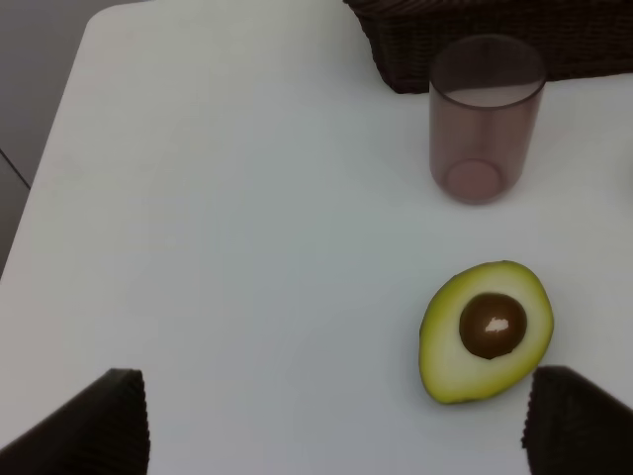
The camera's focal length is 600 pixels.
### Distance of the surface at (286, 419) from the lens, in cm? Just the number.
32.1

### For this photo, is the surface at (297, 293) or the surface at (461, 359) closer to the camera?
surface at (461, 359)

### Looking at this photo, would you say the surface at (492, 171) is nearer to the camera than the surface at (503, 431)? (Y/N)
N

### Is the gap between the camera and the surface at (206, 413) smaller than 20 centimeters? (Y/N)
N

